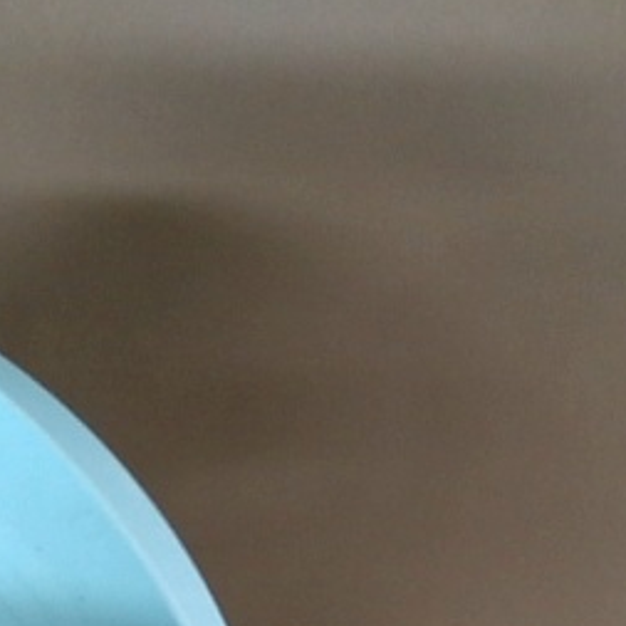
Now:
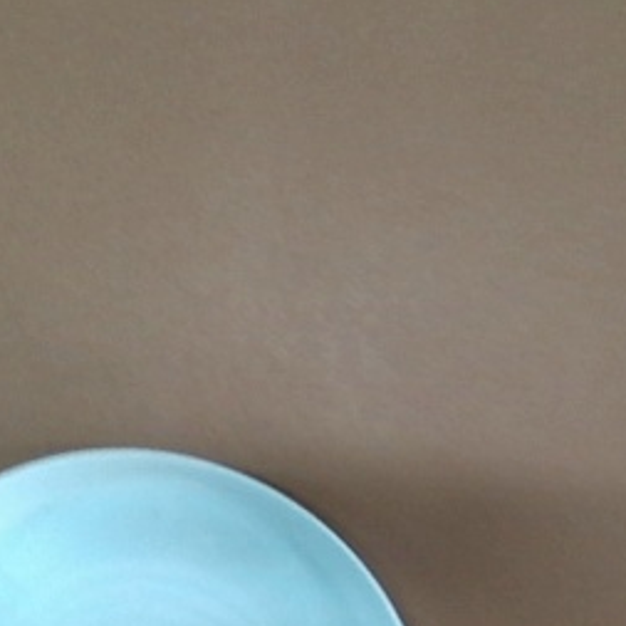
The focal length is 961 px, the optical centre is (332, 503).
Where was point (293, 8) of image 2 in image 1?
out of view
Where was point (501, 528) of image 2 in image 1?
[322, 20]
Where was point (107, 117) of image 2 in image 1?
out of view
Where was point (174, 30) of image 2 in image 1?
out of view
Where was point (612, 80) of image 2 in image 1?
out of view
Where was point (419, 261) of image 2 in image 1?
out of view
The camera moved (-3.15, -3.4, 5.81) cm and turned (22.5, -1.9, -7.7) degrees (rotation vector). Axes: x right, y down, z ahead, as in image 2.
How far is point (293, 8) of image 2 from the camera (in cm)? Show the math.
Same point in image 1: out of view, so can't triangulate
Estimated depth ≈ 28.5 cm
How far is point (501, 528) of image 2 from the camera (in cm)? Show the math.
Same point in image 1: (322, 20)
Lens distortion: small
With the camera's turn undone = (322, 20) rotated by (-22.5, 1.9, 7.7) degrees = (388, 436)
Disparity in x = 388 - 501 = -113 px
Pixels from centre = 388 - 332 = 56 px
Depth = (focal length * move right - pixels from centre * move ahead) / disparity = (961 * (-3.15) - 56 * 5.81) / (-113) = (-3027.15 - 325.36) / (-113) = -3352.51 / (-113) = 29.7 cm
